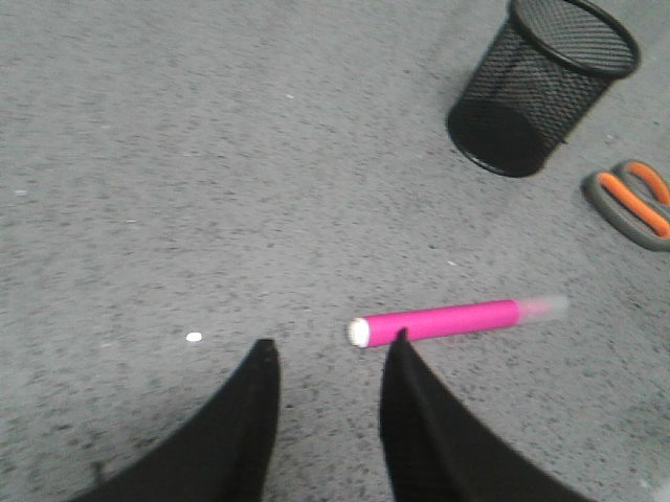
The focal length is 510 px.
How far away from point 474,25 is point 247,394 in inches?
19.00

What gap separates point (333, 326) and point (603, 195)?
23.4 cm

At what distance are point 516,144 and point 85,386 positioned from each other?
0.29m

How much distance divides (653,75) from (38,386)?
0.58m

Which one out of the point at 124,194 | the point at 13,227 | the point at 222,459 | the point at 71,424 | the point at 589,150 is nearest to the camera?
the point at 222,459

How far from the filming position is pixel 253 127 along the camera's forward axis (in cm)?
33.3

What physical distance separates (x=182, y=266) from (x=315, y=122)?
0.14 metres

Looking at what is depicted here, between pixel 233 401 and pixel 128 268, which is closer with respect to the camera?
pixel 233 401

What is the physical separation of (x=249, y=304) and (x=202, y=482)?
19.8 cm

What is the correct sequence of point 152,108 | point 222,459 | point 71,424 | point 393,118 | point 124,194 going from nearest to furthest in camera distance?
point 222,459, point 71,424, point 124,194, point 152,108, point 393,118

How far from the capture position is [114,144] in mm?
294

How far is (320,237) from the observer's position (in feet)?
0.97

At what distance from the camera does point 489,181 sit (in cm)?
36.3

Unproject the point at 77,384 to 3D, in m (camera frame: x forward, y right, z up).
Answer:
(0.217, -0.107, -0.064)

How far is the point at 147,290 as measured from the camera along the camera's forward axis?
0.816 feet

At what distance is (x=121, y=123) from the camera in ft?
1.00

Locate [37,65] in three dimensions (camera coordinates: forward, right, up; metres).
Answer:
(0.313, -0.179, 0.099)

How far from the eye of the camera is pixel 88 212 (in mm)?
265

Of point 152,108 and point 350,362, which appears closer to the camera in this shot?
point 350,362

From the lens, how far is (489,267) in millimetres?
317

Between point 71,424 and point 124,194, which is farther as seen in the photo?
point 124,194

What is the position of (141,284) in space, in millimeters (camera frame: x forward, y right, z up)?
(250, -93, -26)

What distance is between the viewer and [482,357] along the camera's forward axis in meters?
0.28
